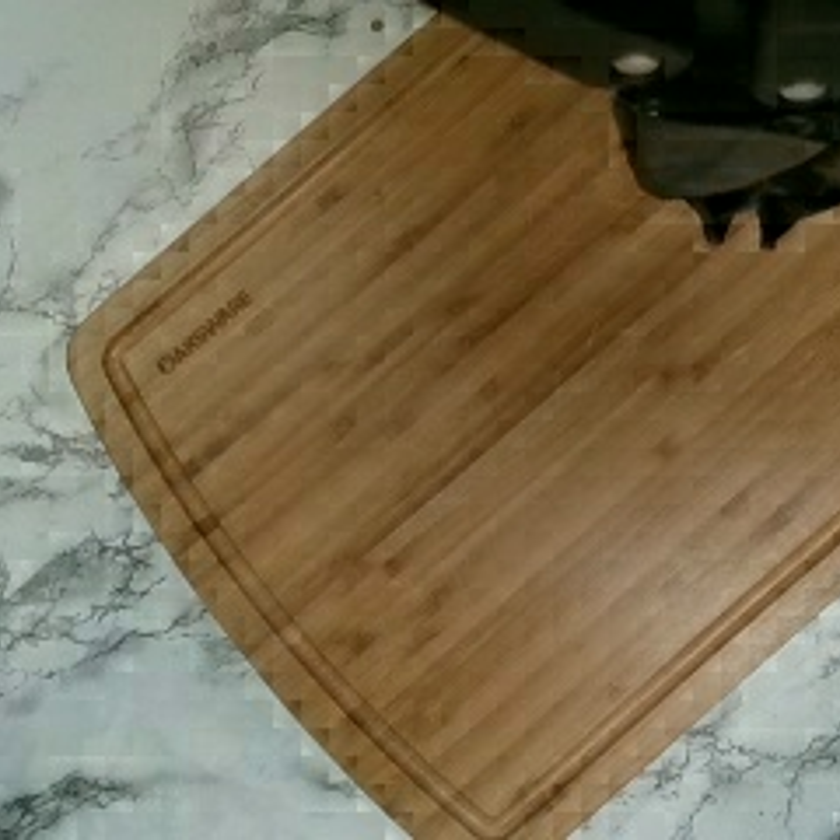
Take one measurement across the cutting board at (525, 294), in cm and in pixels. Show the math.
Real size ≈ 29.7 cm
Edge pixels: (348, 93), (811, 618)
Size in pixels = √((811 − 348)² + (618 − 93)²) = 700 px
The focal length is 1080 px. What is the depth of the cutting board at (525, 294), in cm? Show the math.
Distance from the camera = focal length × real size / size in pixels = 1080 × 29.7 / 700 = 45.8 cm
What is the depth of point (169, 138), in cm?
49.5
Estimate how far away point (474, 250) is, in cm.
45.6
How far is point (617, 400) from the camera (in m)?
0.44
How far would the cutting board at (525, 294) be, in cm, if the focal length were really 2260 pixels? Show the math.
Distance from the camera = focal length × real size / size in pixels = 2260 × 29.7 / 700 = 95.9 cm
